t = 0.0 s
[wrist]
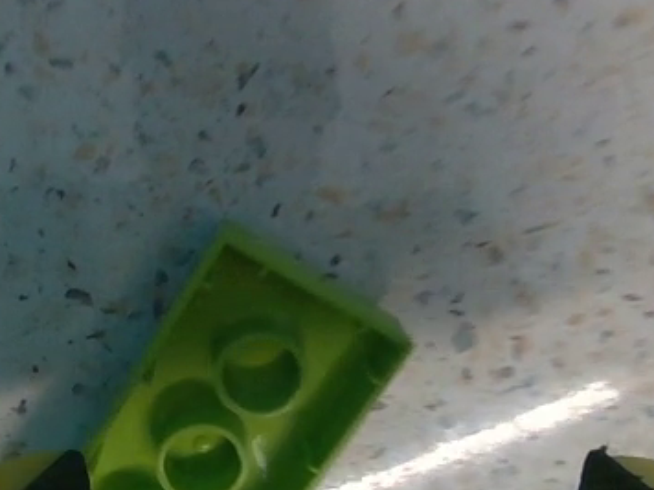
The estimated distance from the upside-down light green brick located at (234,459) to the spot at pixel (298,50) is 6.1 cm.
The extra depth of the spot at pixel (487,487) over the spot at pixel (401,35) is 2.2 cm.
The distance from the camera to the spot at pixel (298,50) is 10.2 cm.
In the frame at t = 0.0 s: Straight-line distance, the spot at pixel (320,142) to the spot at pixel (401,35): 1.9 cm.
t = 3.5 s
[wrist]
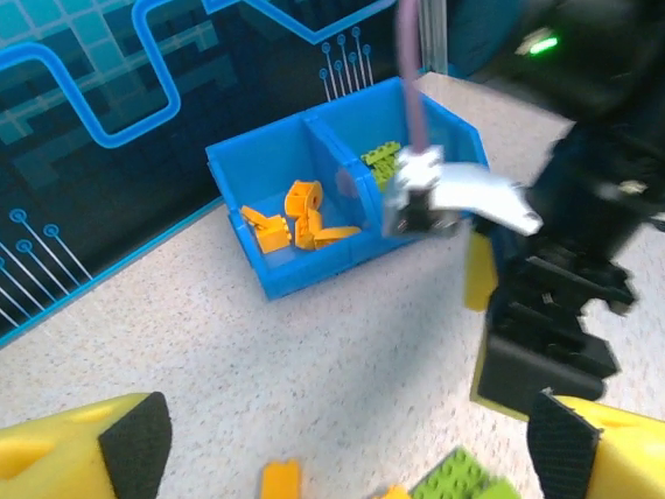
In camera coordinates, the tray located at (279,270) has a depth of 51.3 cm.
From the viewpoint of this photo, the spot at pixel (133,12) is 57.7 cm away.
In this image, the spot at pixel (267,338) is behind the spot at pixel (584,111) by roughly 33.7 cm.
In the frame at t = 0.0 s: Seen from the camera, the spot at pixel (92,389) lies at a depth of 11.1 cm.
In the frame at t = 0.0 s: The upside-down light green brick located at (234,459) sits 10.7 cm from the camera.
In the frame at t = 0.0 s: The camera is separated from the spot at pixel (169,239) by 10.7 cm.
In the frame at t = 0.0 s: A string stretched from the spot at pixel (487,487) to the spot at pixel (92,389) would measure 6.8 cm.
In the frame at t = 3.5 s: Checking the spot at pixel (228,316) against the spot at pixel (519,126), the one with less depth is the spot at pixel (228,316).
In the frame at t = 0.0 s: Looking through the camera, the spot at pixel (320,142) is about 10.6 cm away.
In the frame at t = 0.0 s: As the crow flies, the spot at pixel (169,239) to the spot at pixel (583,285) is 6.6 cm.
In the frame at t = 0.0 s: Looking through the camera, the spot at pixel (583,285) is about 11.7 cm away.
